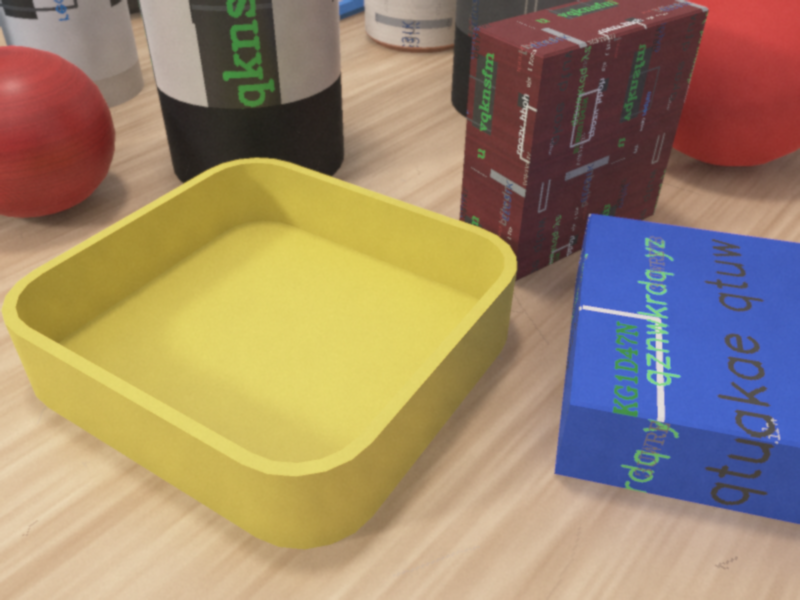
Q: How far into the scene is the box near 573,119, counting from the camera in cm? Round it.
A: About 23 cm
Q: Find the depth of the tray near 268,341. (in cm) Round it.
A: About 23 cm
Q: What's the z-distance of the surface at 173,39 from the camera in cm? Round it.
A: About 26 cm
Q: For this image, determine the depth of the surface at 135,11. (in cm) Round it.
A: About 47 cm
Q: Taking depth into account, what's the distance between the surface at 382,297 and the tray near 268,341 in cm? Round it.
A: About 4 cm
Q: Out of the surface at 540,482 and the surface at 382,297, which one is the farther away?
A: The surface at 382,297
Q: Between the surface at 227,443 and the surface at 678,264, which is further from where the shot was taken?
A: The surface at 678,264
